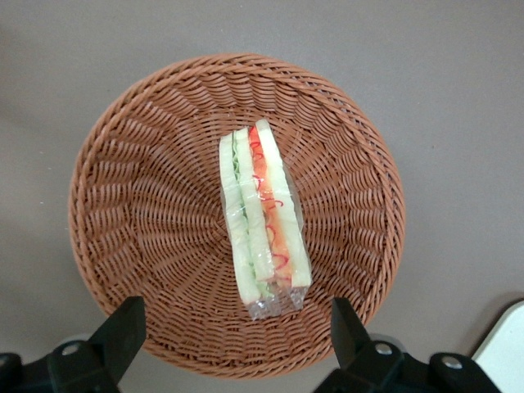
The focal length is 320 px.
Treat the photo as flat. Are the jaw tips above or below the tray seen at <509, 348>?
In the photo, the jaw tips are above the tray seen at <509, 348>.
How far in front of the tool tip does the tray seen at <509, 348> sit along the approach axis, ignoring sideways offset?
Roughly 0.161 m ahead of the tips.
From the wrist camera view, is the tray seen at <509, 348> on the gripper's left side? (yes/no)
no
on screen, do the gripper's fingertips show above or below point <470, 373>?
The gripper's fingertips appear above point <470, 373> in the image.
